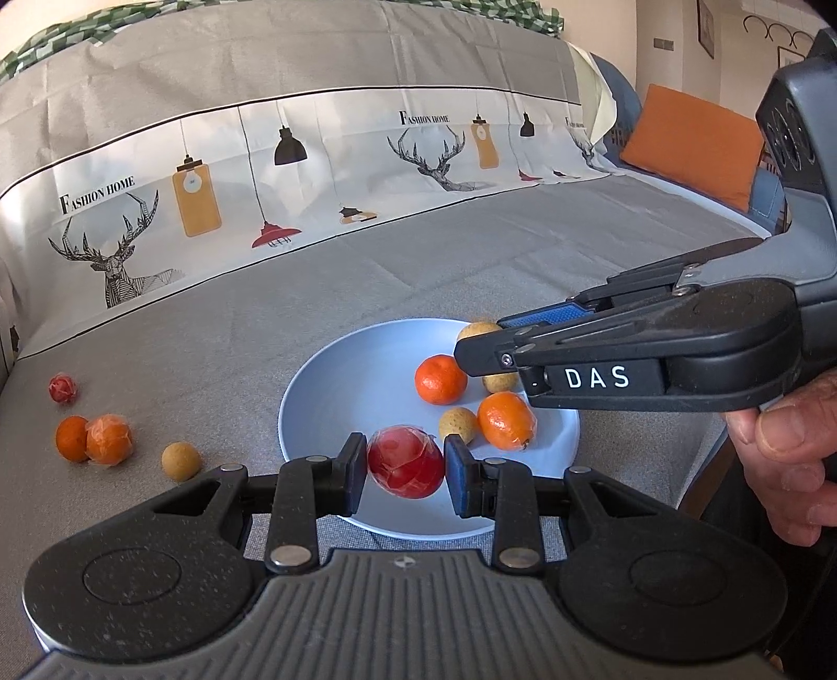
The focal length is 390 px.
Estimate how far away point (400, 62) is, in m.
0.61
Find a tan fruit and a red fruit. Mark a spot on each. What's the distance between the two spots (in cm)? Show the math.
Tan fruit: pixel (457, 421), depth ≈ 24.2 cm
Red fruit: pixel (405, 459), depth ≈ 13.3 cm
Difference across the image ≈ 3.3 cm
Depth difference = 24.2 − 13.3 = 10.9 cm
Distance = √(difference across the image² + depth difference²) = √(3.3² + 10.9²) = 11.4 cm
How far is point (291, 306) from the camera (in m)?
0.41
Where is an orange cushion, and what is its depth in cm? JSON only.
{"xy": [696, 143], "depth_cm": 92.4}
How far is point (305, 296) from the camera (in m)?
0.42
